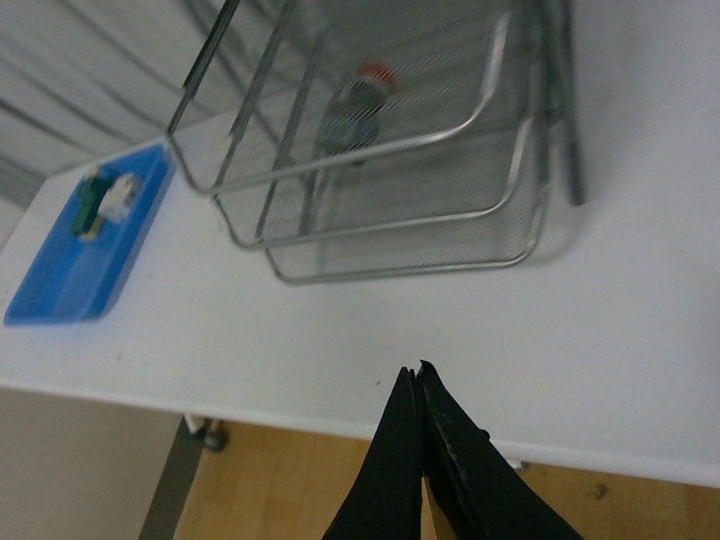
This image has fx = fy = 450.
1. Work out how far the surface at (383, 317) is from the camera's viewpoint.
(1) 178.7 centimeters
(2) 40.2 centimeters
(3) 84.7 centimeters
(2)
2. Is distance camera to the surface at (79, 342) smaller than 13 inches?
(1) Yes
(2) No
(2)
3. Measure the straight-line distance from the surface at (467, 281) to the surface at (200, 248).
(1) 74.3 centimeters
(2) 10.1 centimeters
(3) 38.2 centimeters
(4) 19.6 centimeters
(3)
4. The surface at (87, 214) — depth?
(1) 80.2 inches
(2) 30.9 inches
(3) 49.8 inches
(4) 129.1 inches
(2)
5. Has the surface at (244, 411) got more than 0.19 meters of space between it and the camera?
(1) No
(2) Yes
(2)
